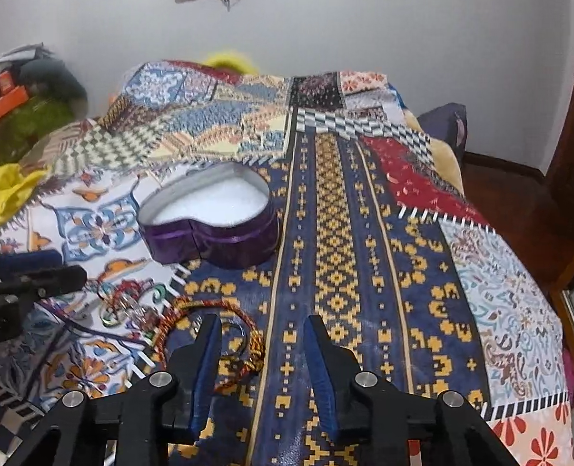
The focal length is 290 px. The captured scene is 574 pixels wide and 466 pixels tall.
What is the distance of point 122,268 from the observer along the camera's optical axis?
0.637 ft

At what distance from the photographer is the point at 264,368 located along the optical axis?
135mm

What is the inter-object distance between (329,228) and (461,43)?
1574 mm

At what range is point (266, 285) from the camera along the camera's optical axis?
174 millimetres

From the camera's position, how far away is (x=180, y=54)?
1240 mm

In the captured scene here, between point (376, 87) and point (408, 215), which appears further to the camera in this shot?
point (376, 87)

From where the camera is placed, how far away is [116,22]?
3.495 feet

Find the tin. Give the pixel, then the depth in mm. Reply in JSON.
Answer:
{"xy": [211, 230], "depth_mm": 172}

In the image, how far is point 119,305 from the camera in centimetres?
16.7

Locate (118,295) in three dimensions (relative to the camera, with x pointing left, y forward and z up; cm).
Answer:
(11.5, 17.4, -4.2)

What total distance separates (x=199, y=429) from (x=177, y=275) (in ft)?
0.458

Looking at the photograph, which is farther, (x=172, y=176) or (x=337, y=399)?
(x=172, y=176)

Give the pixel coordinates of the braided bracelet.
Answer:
(256,346)

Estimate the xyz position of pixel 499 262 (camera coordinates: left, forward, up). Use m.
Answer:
(-0.174, 0.192, -0.020)

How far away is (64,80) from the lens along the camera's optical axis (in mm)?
1151

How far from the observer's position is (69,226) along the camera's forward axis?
220 millimetres

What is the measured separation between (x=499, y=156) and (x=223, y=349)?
203.3 centimetres

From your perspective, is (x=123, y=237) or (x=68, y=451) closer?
(x=68, y=451)

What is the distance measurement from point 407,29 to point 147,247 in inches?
59.49
